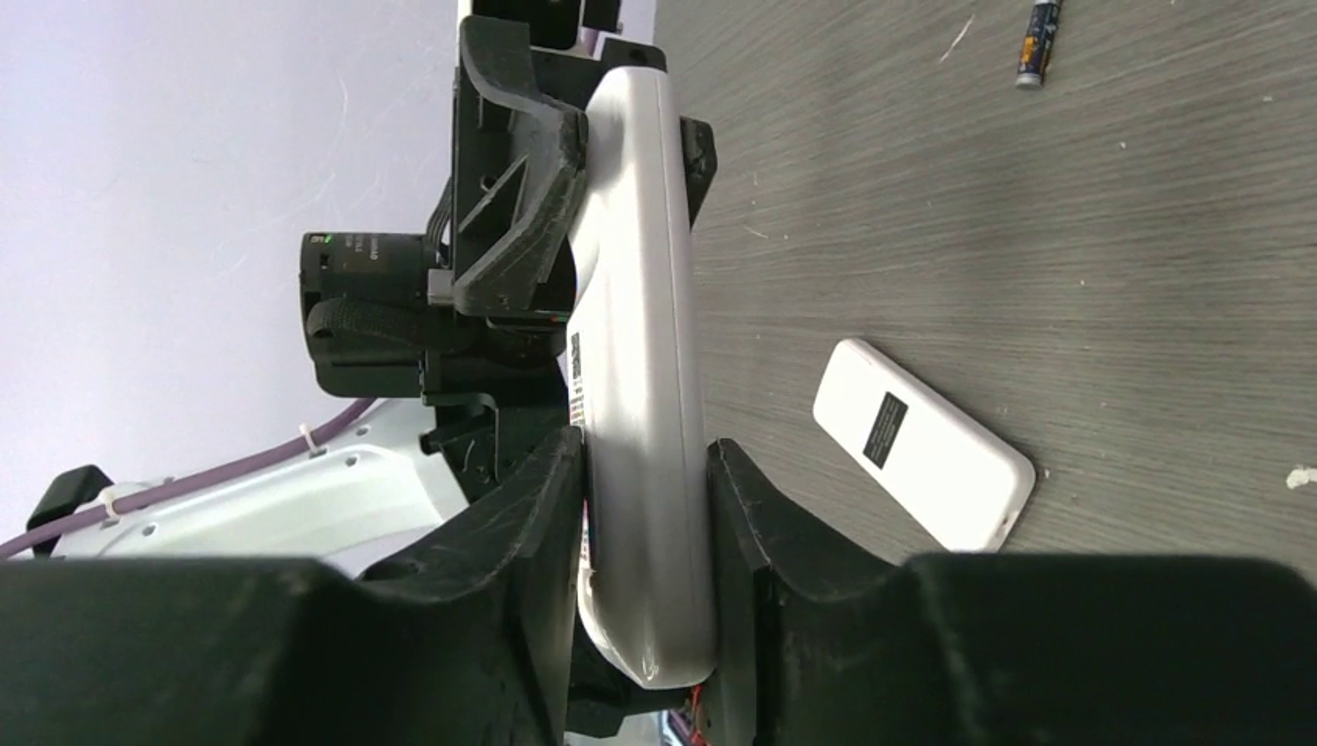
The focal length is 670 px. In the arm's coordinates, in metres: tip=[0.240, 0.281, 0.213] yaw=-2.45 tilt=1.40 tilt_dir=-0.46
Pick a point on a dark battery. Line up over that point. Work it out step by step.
Dark battery: at (1035, 53)
Going straight down, the gripper lands at: (1195, 480)
Gap right in the image ≈ -0.024 m
Gap up in the image ≈ 0.181 m
Image right, in the arm's axes = (cos(yaw), sin(yaw)) = (cos(-2.45), sin(-2.45)) = (-0.770, -0.638)
Image up, in the arm's axes = (-sin(yaw), cos(yaw)) = (0.638, -0.770)
Move = gap right × image right + gap up × image up = -0.024 × (-0.770, -0.638) + 0.181 × (0.638, -0.770) = (0.134, -0.124) m
Goal = tip + move = (0.240, 0.281) + (0.134, -0.124) = (0.374, 0.157) m
Distance to move = √(0.134² + (-0.124)²) = 0.183 m
Already lined up (within 0.02 m)? 0.183 ≥ 0.02, so no
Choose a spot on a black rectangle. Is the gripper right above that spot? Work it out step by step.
Black rectangle: at (893, 407)
Going straight down, the gripper lands at: (1195, 480)
Gap right in the image ≈ -0.120 m
Gap up in the image ≈ 0.043 m
Image right, in the arm's axes = (cos(yaw), sin(yaw)) = (cos(-2.45), sin(-2.45)) = (-0.770, -0.638)
Image up, in the arm's axes = (-sin(yaw), cos(yaw)) = (0.638, -0.770)
Move = gap right × image right + gap up × image up = -0.120 × (-0.770, -0.638) + 0.043 × (0.638, -0.770) = (0.120, 0.043) m
Goal = tip + move = (0.240, 0.281) + (0.120, 0.043) = (0.360, 0.324) m
Distance to move = √(0.120² + 0.043²) = 0.127 m
Lined up (within 0.02 m)? 0.127 ≥ 0.02, so no
